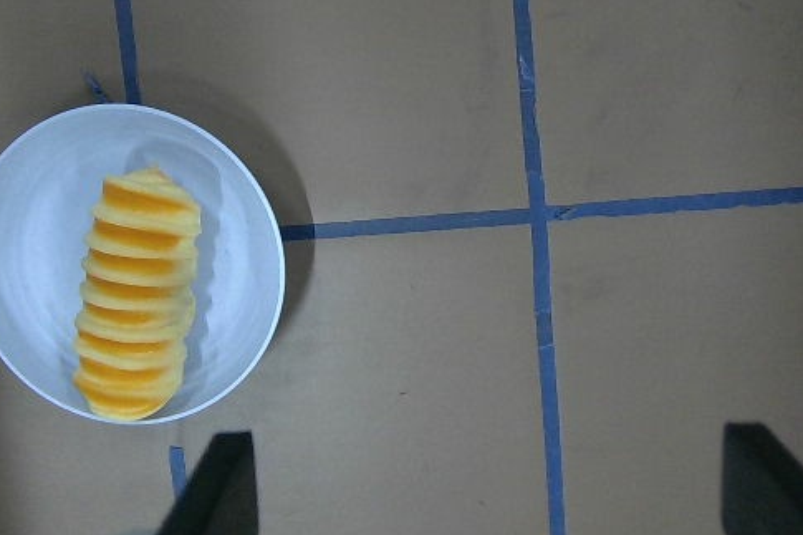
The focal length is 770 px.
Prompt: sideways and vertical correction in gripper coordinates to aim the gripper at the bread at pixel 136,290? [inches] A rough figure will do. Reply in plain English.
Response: Move 7 inches left and 2 inches down.

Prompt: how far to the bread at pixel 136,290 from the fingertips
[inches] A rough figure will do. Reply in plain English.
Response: About 13 inches.

